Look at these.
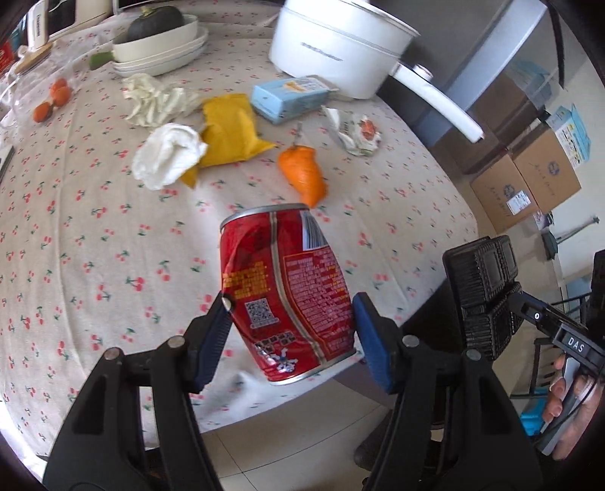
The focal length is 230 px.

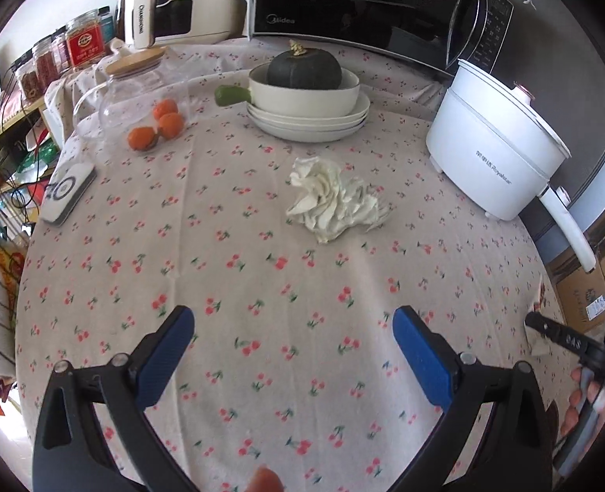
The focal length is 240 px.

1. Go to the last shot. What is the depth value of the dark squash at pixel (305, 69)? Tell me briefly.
23.2 centimeters, roughly.
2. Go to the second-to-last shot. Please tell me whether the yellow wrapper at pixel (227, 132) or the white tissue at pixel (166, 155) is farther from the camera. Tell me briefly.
That's the yellow wrapper.
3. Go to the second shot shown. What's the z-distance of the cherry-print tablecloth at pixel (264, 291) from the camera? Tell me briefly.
I'd say 18.6 centimeters.
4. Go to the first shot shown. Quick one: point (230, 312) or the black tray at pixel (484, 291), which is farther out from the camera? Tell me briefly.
The black tray at pixel (484, 291) is further.
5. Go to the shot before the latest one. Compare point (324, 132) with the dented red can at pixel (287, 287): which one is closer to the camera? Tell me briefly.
The dented red can at pixel (287, 287).
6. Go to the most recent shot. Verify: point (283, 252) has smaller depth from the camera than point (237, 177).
yes
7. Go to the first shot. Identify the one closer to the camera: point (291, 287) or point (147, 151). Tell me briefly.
point (291, 287)
